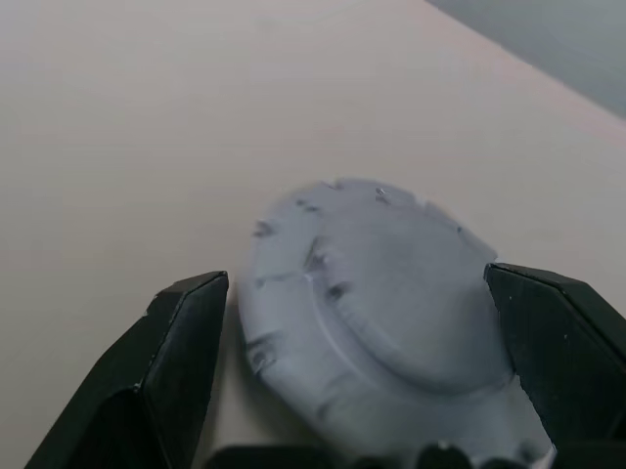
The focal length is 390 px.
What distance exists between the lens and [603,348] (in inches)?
2.45

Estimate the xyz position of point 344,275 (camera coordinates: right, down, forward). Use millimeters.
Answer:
(8, 9, 93)

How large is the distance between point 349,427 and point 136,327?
0.043 metres

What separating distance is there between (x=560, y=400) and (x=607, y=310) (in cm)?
1.8

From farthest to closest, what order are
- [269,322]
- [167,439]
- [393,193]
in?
[393,193], [269,322], [167,439]

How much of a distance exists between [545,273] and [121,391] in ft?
0.295

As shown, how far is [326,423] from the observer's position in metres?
0.071

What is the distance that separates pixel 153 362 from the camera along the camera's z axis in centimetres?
6.2

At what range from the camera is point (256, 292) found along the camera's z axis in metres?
0.089

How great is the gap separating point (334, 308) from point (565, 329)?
0.147 ft

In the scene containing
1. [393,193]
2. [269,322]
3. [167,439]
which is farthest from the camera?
[393,193]

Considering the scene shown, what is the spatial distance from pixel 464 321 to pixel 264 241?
5.3 cm

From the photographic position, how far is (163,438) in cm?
6.1

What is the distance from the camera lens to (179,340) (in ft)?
0.225

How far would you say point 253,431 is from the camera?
0.090 metres

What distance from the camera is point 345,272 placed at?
94mm

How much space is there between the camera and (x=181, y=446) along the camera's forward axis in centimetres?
6.6

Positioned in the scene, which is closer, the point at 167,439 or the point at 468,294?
the point at 167,439

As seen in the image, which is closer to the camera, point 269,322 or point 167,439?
point 167,439

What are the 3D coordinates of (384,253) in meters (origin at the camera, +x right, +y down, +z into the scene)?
(0.019, 0.005, 0.102)

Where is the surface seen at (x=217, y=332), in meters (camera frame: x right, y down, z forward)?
(-0.021, 0.022, 0.087)

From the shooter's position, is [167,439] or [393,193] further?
[393,193]
